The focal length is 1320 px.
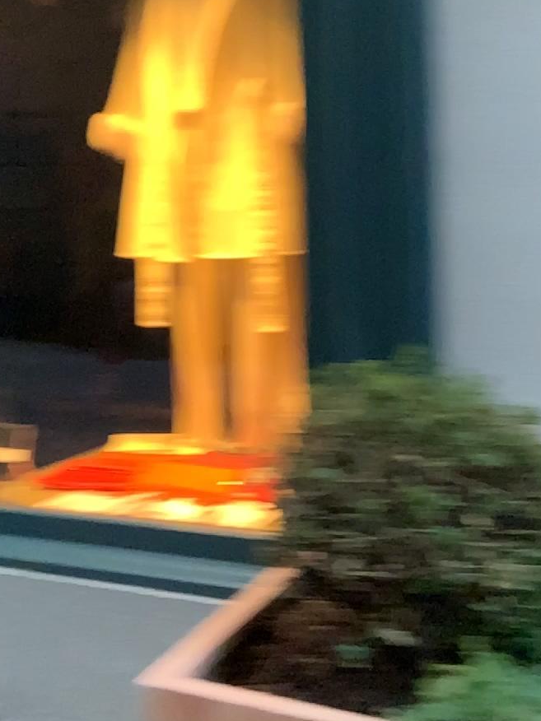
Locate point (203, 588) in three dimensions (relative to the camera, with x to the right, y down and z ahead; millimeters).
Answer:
(-131, 443, 2619)

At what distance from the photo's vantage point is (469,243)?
91.4 inches

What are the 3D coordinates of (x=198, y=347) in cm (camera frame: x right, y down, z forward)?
(-17, -3, 315)

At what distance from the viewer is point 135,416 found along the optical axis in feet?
10.4

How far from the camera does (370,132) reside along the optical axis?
2.37 m

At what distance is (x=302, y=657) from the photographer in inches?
71.8

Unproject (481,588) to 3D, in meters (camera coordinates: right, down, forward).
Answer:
(0.28, 0.30, 1.79)

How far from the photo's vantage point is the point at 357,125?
7.78 ft

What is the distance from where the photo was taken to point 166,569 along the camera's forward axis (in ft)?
8.74

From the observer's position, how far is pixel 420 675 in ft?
5.78

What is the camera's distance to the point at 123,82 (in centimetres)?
325

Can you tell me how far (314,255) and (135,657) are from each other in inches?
37.1

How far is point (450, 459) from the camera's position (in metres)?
1.76
